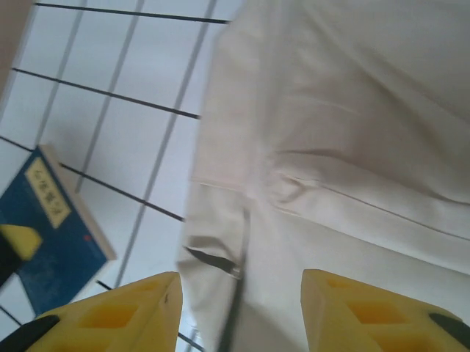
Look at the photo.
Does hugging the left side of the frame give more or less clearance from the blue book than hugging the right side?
less
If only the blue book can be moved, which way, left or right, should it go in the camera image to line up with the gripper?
right
